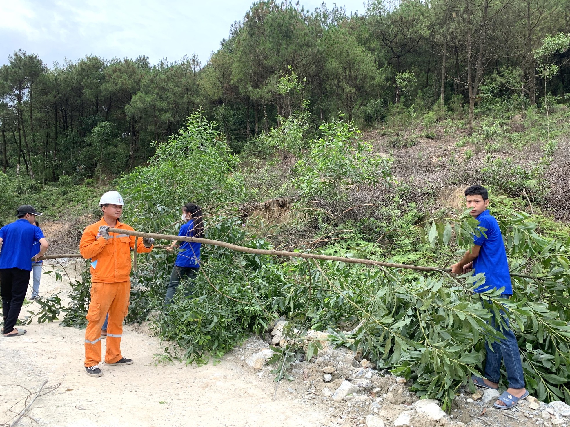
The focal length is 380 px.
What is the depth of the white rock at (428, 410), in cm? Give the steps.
Edges: (413, 404), (446, 416)
Physical size: about 23.0 cm
Size in pixels = sqrt((446 - 413)^2 + (416 - 404)^2) = 35 px
Depth = focal length * physical size / size in pixels = 380 * 23.0 / 35 = 249.7 cm
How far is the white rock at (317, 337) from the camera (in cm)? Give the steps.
Edges: (307, 337), (328, 337)
Physical size: about 20.7 cm
Size in pixels = 328 - 307 = 21 px
Depth = focal length * physical size / size in pixels = 380 * 20.7 / 21 = 374.6 cm
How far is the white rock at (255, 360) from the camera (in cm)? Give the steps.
Edges: (247, 364), (264, 356)
Physical size: about 18.1 cm
Size in pixels = sqrt((264 - 247)^2 + (364 - 356)^2) = 19 px
Depth = focal length * physical size / size in pixels = 380 * 18.1 / 19 = 362.0 cm
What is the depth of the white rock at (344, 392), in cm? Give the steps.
Edges: (349, 382), (335, 401)
Physical size: about 19.0 cm
Size in pixels = sqrt((349 - 335)^2 + (401 - 382)^2) = 24 px
Depth = focal length * physical size / size in pixels = 380 * 19.0 / 24 = 300.8 cm
